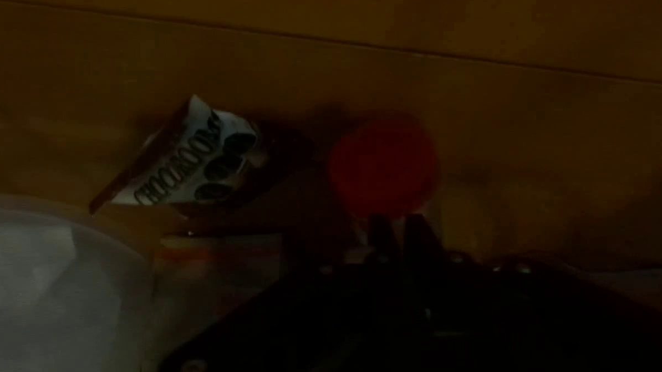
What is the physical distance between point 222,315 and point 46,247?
12.8 cm

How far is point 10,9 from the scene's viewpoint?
0.174 m

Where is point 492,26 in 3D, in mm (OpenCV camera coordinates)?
(68, -67, 172)

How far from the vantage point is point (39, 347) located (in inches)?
9.56

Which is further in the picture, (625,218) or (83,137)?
(625,218)

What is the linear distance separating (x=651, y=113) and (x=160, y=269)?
1.000 feet

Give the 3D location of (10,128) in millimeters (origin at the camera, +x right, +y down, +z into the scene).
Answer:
(-184, -33, 231)

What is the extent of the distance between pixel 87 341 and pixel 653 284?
0.428m

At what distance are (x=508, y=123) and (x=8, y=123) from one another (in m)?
0.275

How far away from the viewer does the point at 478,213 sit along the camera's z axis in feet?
0.911

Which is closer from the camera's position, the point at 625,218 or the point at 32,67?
the point at 32,67

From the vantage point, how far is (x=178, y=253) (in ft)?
0.955

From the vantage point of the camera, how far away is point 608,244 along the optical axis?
0.299 meters

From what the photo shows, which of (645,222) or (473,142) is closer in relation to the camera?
(473,142)

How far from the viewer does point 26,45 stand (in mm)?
187

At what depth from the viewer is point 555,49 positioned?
7.05 inches

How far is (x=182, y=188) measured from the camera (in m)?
0.205

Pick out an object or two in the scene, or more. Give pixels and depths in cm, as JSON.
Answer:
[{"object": "red bottle", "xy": [383, 158], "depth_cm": 18.3}, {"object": "packet", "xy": [207, 163], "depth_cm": 19.7}]
